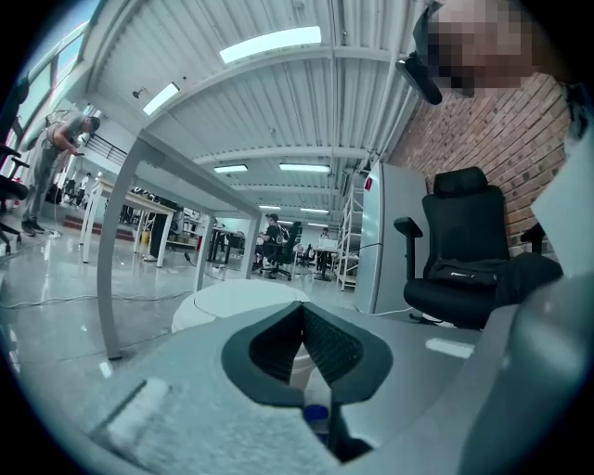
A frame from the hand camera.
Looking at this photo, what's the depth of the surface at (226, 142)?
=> 112.6in
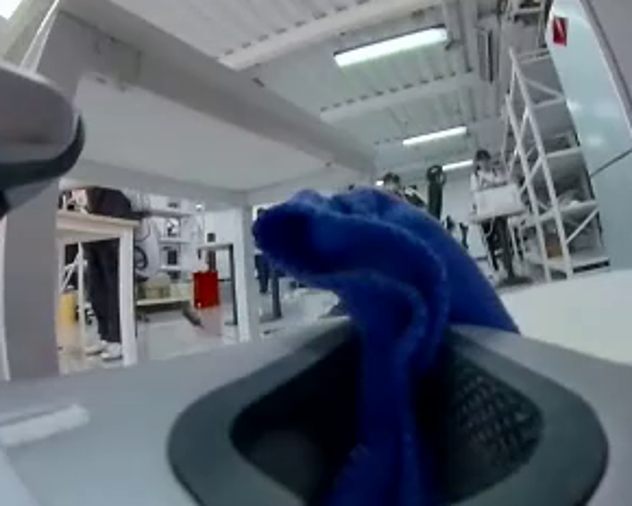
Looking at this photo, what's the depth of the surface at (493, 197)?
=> 111.5in
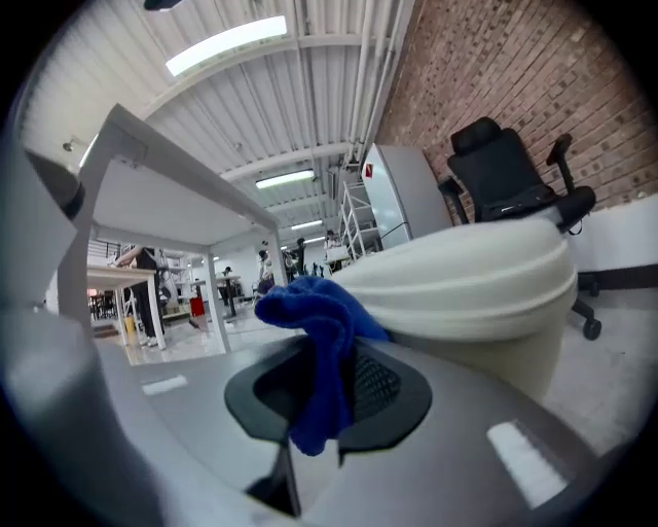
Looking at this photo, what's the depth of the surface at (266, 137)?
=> 81.7in
